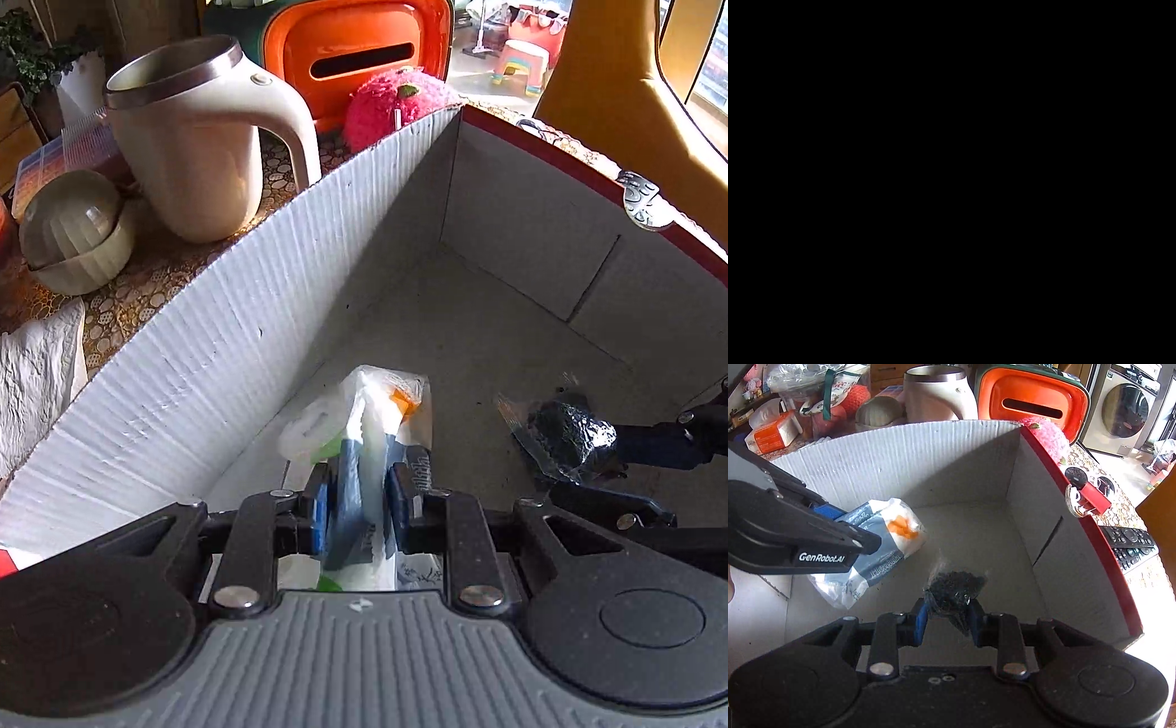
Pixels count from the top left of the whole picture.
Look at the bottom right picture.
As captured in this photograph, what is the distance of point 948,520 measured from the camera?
25.2cm

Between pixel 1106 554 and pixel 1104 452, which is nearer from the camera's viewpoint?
pixel 1106 554

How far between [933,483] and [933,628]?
0.478ft

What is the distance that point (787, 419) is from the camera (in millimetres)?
350

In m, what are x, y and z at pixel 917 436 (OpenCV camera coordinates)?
(-0.031, -0.100, 0.188)

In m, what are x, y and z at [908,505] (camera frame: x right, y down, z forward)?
(-0.050, -0.047, 0.253)

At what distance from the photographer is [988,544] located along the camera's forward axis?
23.7 cm

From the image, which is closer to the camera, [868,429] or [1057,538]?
[1057,538]

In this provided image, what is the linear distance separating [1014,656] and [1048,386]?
362 mm

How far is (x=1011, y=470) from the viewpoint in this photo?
23.2 centimetres

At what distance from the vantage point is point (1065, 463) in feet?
0.917

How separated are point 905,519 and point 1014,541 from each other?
0.118 meters

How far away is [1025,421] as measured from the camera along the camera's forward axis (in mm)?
272

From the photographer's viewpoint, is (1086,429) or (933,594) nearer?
(933,594)

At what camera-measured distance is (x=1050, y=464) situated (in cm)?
16.0

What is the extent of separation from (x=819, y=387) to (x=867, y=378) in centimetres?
10.9

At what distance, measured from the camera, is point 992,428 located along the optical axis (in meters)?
0.189
